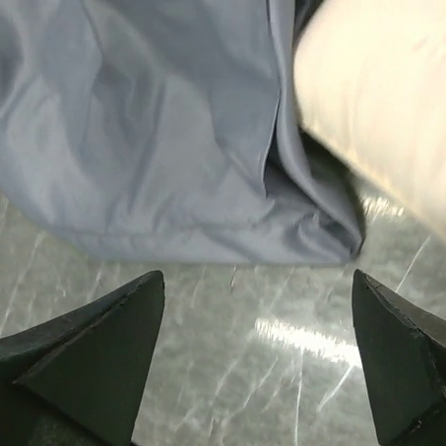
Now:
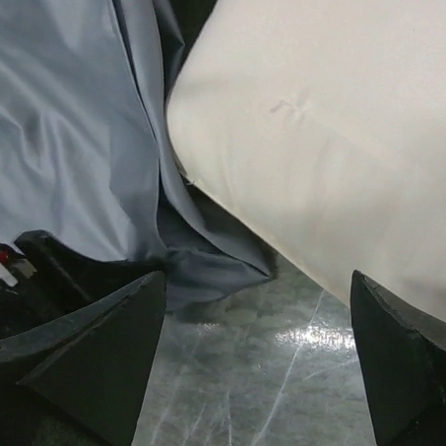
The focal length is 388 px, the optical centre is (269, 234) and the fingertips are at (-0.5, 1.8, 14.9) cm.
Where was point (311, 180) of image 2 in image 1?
[444, 119]
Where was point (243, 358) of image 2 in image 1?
[323, 316]
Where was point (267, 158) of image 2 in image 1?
[399, 95]
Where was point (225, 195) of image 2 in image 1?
[343, 136]
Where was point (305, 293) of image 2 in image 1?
[398, 255]
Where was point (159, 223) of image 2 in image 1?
[264, 173]
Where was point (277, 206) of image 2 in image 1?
[400, 146]
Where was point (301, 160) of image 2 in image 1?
[437, 98]
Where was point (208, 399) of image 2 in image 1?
[280, 354]
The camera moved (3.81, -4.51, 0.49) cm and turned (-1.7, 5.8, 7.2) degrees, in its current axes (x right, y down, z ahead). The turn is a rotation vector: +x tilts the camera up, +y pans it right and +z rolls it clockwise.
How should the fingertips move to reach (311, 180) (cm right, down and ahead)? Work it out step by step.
Match in image 1: (444, 119)
Lens distortion: small
Without the rotation = (444, 119) rotated by (1.7, -5.8, -7.2) degrees = (384, 93)
Disparity in y = 93 − 180 = -87 px
Pixels from centre = 93 − 234 = -141 px
Depth = (focal length × move down − pixels from centre × move ahead) / disparity = (388 × (-4.51) − (-141) × 0.49) / (-87) = (-1749.88 − (-69.09)) / (-87) = -1680.79 / (-87) = 19.3 cm
Right of the camera = (x − centre x) × depth / focal length = (311 − 269) × 19.3 / 388 = 2.1 cm
Down from the camera = (y − centre y) × depth / focal length = (180 − 234) × 19.3 / 388 = -2.7 cm
Offset = (right, down, depth) − fingertips = (2.1, -2.7, 19.3) − (-0.5, 1.8, 14.9) = (2.6, -4.5, 4.4) cm
Between the fingers? no
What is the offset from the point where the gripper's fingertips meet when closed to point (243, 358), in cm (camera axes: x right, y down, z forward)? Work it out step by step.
Match in image 1: (323, 316)
Lens distortion: small
Without the rotation = (323, 316) rotated by (1.7, -5.8, -7.2) degrees = (292, 298)
Disparity in y = 298 − 358 = -60 px
Pixels from centre = 298 − 234 = 64 px
Depth = (focal length × move down − pixels from centre × move ahead) / disparity = (388 × (-4.51) − 64 × 0.49) / (-60) = (-1749.88 − 31.36) / (-60) = -1781.24 / (-60) = 29.7 cm
Right of the camera = (x − centre x) × depth / focal length = (243 − 269) × 29.7 / 388 = -2.0 cm
Down from the camera = (y − centre y) × depth / focal length = (358 − 234) × 29.7 / 388 = 9.5 cm
Offset = (right, down, depth) − fingertips = (-2.0, 9.5, 29.7) − (-0.5, 1.8, 14.9) = (-1.5, 7.7, 14.8) cm
Between the fingers? no
